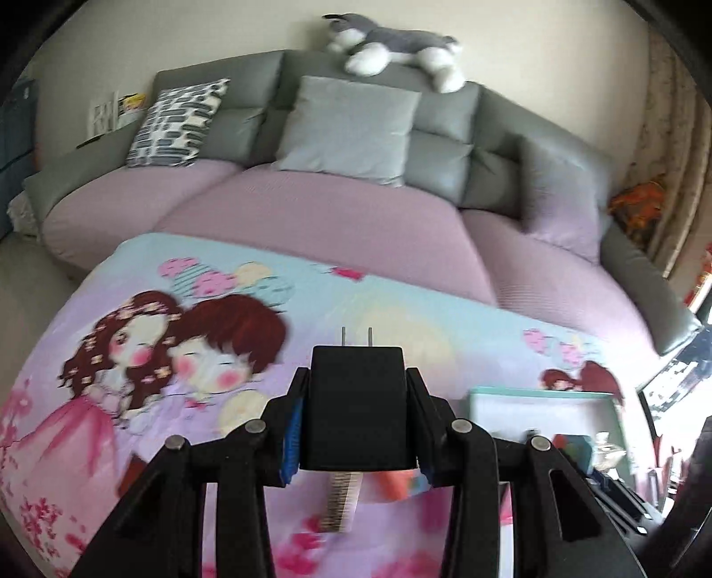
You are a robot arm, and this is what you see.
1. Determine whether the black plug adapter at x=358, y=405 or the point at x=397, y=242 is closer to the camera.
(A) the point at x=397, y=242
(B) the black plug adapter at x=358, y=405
(B) the black plug adapter at x=358, y=405
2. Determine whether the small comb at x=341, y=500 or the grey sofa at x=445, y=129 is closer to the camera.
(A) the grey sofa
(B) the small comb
(B) the small comb
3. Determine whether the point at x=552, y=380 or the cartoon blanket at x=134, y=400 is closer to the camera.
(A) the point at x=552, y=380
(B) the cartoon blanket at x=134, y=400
(B) the cartoon blanket at x=134, y=400
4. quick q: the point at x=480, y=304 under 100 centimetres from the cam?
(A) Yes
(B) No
(A) Yes
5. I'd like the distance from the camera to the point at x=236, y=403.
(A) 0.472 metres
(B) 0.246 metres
(B) 0.246 metres
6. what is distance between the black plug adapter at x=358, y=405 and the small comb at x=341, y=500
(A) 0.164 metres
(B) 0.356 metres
(A) 0.164 metres
